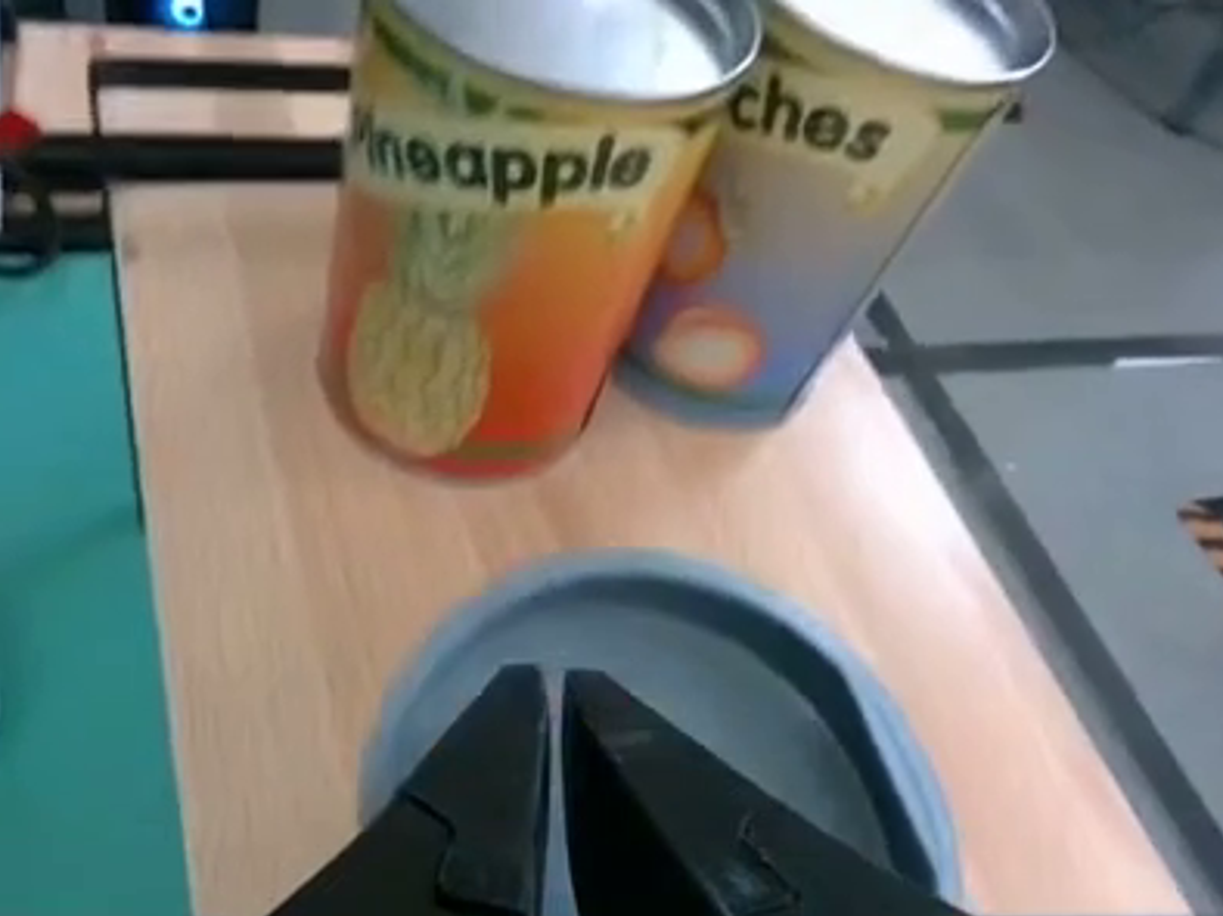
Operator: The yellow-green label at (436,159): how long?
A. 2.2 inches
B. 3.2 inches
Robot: A
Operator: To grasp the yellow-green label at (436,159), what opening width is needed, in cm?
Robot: 1.4 centimetres
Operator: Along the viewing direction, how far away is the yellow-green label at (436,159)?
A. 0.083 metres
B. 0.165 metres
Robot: B
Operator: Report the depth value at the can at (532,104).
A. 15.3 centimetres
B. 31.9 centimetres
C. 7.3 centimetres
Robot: A
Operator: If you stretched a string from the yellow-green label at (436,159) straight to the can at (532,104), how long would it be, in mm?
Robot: 20 millimetres
